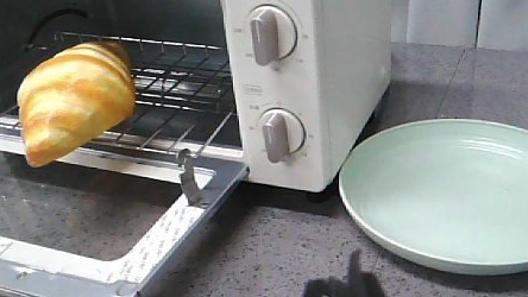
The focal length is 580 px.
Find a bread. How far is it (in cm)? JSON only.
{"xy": [79, 93], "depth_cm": 41.6}
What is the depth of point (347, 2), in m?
0.42
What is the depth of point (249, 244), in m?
0.43
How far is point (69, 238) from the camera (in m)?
0.45
